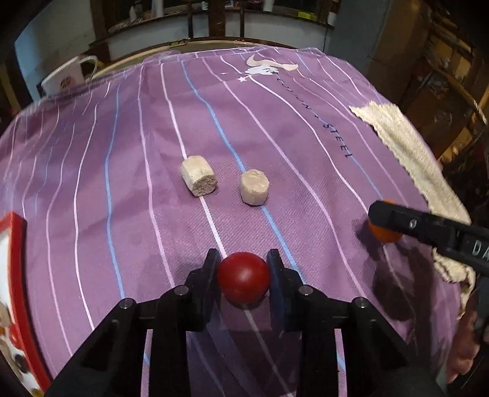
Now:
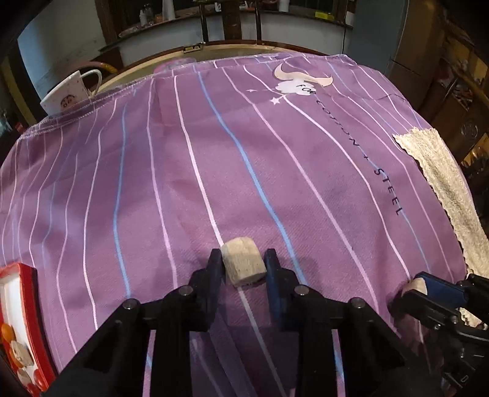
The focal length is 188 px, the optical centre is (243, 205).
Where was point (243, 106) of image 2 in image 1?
[216, 83]
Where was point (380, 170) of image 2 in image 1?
[328, 125]
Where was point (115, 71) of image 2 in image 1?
[102, 64]
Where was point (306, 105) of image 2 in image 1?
[266, 81]
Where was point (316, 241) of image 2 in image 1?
[266, 166]
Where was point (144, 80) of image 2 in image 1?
[134, 67]
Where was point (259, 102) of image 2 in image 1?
[228, 80]
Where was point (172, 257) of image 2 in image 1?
[150, 178]
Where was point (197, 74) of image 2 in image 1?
[180, 62]
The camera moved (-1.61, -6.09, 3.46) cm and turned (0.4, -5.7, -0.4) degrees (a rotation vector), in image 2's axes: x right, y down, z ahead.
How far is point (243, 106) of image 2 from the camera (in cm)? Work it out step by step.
In image 1: (216, 83)
Lens distortion: too large to triangulate
Depth ≈ 20.7 cm
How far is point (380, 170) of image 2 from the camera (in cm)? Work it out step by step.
In image 1: (328, 125)
Lens distortion: too large to triangulate
Depth ≈ 15.6 cm
